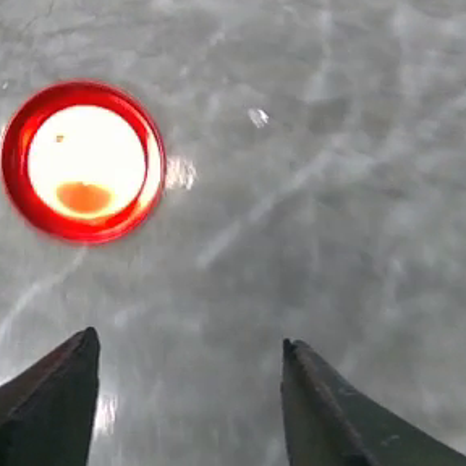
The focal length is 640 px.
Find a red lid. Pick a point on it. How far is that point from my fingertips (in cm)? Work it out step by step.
Where the fingertips would meet: pixel (191, 351), depth ~ 14.9 cm
Red lid: pixel (83, 151), depth ~ 25.7 cm
Forward = object depth - fingertip depth = 25.7 - 14.9 = 10.8 cm
Right of the fingertips ~ -4.8 cm
Down from the fingertips ~ -6.8 cm
Straight-line distance = sqrt(forward**2 + right**2 + down**2) = sqrt(10.8**2 + (-4.8)**2 + (-6.8)**2) = 13.6 cm
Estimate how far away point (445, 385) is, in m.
0.280
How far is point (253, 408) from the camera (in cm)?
27.6
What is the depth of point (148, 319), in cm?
27.0
